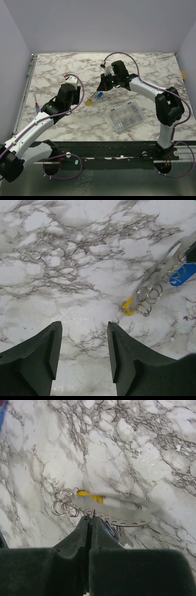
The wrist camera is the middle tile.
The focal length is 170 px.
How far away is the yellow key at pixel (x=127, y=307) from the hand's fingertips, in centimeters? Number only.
17.8
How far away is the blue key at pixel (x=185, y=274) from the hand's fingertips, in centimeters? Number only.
16.9
